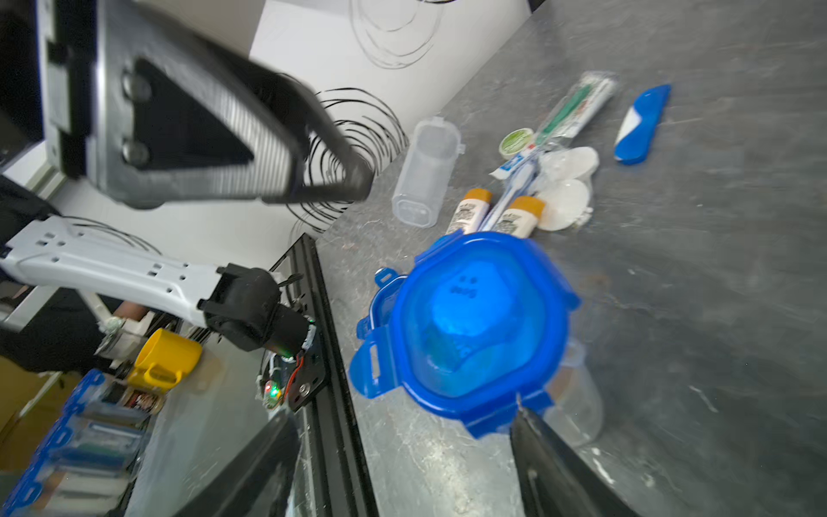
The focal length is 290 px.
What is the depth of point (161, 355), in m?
0.62
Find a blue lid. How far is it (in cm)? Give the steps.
Position in the image: (469, 343)
Endpoints: (439, 414), (505, 235)
Size in the image = √((505 - 439)² + (414 - 235)²) = 191 px
True size ≈ 8.1 cm
Distance from the camera = focal length · true size / size in the image = 290 · 8.1 / 191 = 12.3 cm
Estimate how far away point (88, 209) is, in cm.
54.0
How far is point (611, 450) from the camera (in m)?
0.19
